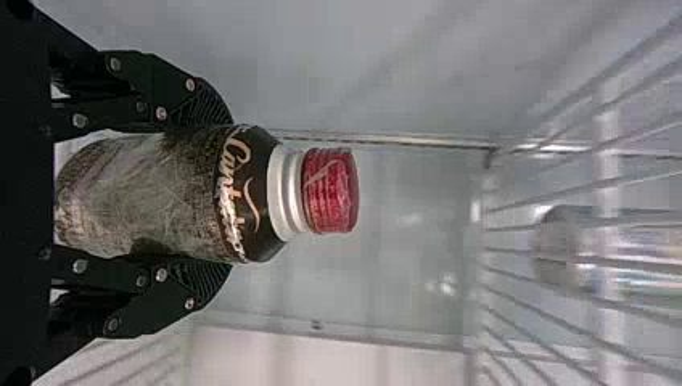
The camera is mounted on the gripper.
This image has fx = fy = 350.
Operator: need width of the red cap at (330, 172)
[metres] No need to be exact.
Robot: 0.02 metres wide.
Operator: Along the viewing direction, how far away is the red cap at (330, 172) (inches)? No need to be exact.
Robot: 5 inches or so.
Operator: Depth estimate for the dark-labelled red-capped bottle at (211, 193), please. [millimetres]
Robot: Around 126 millimetres.
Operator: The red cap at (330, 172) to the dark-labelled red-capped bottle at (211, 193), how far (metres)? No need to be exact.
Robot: They're about 0.04 metres apart.
